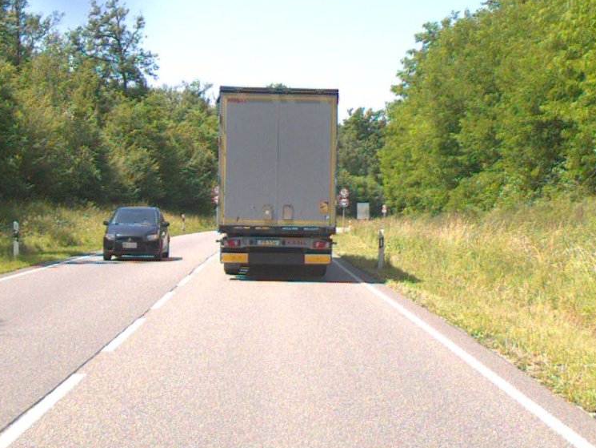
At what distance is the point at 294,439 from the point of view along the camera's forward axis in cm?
851

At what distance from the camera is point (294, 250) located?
1098 inches

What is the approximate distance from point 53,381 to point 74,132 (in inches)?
2635

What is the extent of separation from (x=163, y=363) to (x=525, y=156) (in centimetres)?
3654

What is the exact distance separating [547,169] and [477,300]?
2444cm

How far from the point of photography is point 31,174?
212 ft

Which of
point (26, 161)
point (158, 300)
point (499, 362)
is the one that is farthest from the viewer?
point (26, 161)

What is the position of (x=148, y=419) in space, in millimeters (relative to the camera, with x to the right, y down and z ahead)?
(-1068, 1331, 9258)

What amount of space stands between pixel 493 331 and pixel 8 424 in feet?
27.7

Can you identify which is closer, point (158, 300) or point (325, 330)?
point (325, 330)

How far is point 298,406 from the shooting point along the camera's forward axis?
394 inches

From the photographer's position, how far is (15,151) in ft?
177

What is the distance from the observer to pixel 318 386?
11118mm

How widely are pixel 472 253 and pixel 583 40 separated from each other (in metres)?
11.6

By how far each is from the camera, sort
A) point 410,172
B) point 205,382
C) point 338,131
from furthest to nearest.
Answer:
point 410,172
point 338,131
point 205,382

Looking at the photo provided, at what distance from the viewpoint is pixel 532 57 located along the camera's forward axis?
4615 centimetres

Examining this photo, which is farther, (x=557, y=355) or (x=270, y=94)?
(x=270, y=94)

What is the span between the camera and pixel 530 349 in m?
14.2

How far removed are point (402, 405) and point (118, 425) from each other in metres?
2.32

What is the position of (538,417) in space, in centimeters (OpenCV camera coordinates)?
(179, 137, 960)

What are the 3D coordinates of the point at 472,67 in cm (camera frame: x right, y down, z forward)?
(754, -645, 5578)

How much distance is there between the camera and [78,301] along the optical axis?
68.8 feet

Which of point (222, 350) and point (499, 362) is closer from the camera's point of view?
point (499, 362)
